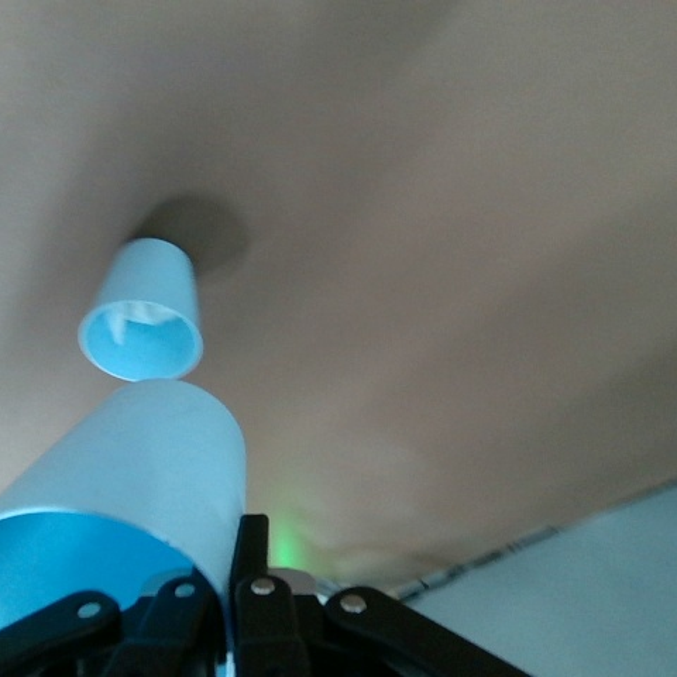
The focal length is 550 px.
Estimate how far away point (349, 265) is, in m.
0.43
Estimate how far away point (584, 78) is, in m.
0.33
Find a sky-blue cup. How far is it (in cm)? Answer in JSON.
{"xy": [140, 332], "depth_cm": 38.2}
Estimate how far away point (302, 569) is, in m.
0.86
